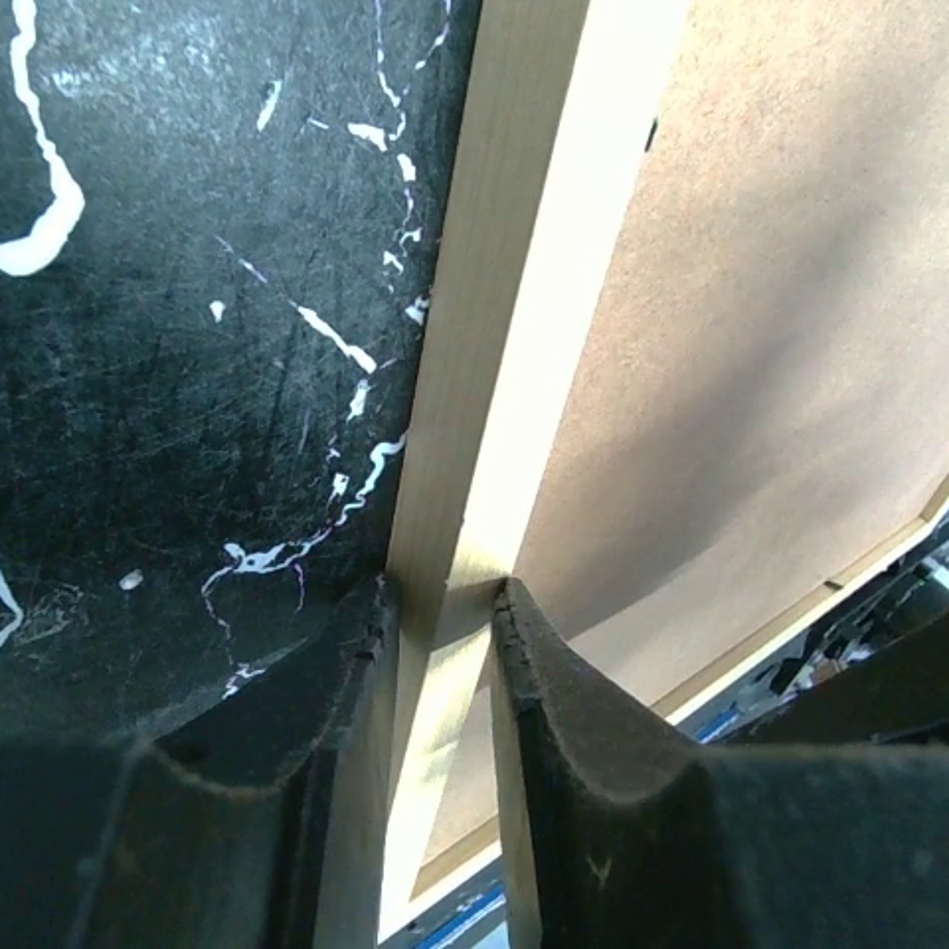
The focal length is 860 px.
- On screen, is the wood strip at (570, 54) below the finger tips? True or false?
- false
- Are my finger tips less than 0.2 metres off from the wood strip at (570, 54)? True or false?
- true
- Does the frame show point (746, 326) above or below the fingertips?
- above
